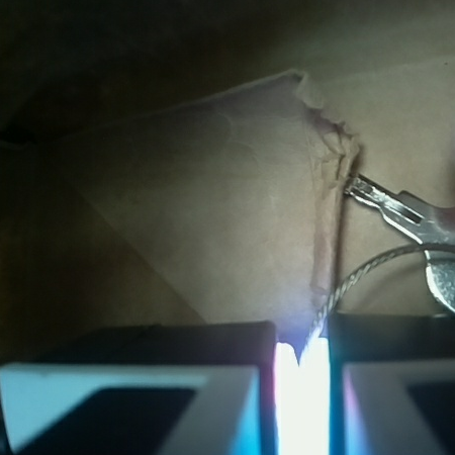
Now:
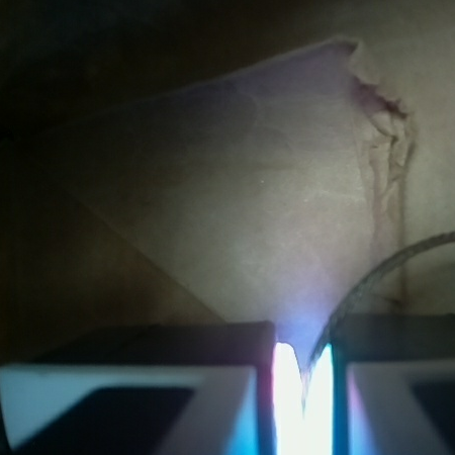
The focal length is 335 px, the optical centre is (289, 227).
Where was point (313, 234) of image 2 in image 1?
[269, 235]
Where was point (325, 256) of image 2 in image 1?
[277, 254]
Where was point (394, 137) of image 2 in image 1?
[342, 154]
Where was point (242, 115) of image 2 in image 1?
[220, 132]
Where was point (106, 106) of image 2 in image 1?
[114, 120]
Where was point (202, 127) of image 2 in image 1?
[188, 141]
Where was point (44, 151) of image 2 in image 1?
[61, 154]
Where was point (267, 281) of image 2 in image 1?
[227, 273]
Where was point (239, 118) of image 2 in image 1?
[218, 135]
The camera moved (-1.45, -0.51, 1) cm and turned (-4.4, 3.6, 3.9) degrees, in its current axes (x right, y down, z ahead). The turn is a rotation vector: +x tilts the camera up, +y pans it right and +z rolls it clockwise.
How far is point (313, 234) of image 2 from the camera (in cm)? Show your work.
In image 1: (269, 235)
Lens distortion: small
Without the rotation = (269, 235) rotated by (4.4, -3.6, -3.9) degrees = (247, 211)
Shift in x = 247 - 313 = -66 px
Pixels from centre = 247 - 289 = -42 px
Depth = (focal length * move right - pixels from centre * move ahead) / shift = (335 * (-1.45) - (-42) * 1) / (-66) = (-485.75 - (-42)) / (-66) = -443.75 / (-66) = 6.7 cm
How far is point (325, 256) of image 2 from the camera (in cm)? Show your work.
In image 1: (277, 254)
Lens distortion: small
Without the rotation = (277, 254) rotated by (4.4, -3.6, -3.9) degrees = (257, 230)
Shift in x = 257 - 325 = -68 px
Pixels from centre = 257 - 289 = -32 px
Depth = (focal length * move right - pixels from centre * move ahead) / shift = (335 * (-1.45) - (-32) * 1) / (-68) = (-485.75 - (-32)) / (-68) = -453.75 / (-68) = 6.7 cm
